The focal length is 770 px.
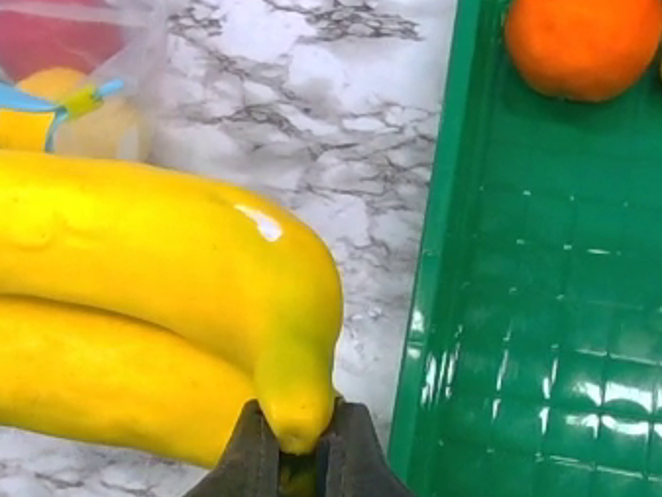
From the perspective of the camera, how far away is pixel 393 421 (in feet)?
1.128

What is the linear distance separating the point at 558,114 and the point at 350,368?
0.180m

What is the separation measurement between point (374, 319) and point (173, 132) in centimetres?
16.8

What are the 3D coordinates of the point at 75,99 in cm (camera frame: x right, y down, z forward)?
(-8.7, -5.0, 26.9)

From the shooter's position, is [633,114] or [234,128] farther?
[234,128]

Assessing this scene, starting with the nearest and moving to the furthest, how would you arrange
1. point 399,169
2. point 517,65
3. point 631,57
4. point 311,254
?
point 311,254
point 631,57
point 517,65
point 399,169

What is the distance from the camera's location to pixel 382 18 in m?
0.466

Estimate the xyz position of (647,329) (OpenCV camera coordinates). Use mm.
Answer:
(163, 41, 389)

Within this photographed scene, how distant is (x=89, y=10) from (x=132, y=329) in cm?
35.1

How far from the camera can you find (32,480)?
0.433 m

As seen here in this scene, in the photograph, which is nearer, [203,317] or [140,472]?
[203,317]

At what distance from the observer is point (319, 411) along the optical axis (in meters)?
0.126

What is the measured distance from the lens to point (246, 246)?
15.5 cm

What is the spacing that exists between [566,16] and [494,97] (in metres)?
0.074

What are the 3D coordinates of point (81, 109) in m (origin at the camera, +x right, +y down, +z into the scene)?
(-0.086, -0.047, 0.272)

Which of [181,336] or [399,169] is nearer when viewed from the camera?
[181,336]

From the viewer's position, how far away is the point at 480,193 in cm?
42.3

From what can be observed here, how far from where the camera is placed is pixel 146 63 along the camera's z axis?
46.7 centimetres

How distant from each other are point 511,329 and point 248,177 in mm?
174

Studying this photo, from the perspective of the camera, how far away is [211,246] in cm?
15.7

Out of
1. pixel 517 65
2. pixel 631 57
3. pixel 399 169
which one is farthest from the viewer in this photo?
pixel 399 169

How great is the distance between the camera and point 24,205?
17.1cm

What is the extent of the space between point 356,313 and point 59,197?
267 mm
